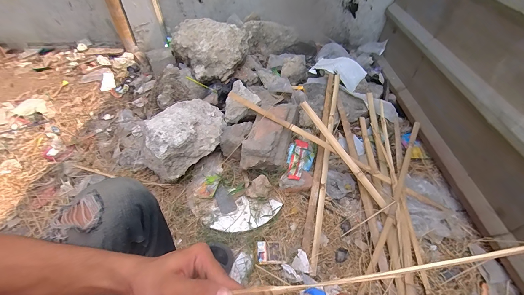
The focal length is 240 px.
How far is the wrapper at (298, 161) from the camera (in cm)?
99.3
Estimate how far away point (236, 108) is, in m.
1.054
